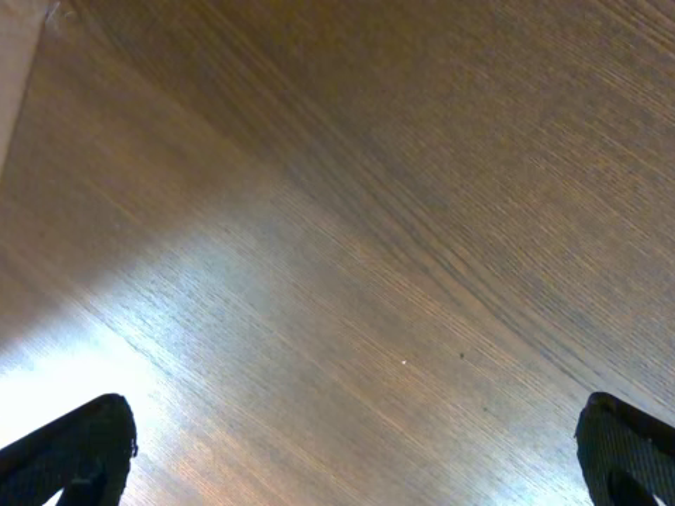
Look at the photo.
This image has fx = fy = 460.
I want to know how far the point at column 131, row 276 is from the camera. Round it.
It's 37 cm away.

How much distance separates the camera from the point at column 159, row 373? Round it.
Estimated at 39 cm.

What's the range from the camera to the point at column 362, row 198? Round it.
Close to 28 cm.

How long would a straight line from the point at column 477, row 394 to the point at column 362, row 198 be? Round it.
Estimated: 15 cm.

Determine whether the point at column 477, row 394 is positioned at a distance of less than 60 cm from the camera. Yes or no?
yes

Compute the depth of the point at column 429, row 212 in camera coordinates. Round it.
It's about 27 cm away.

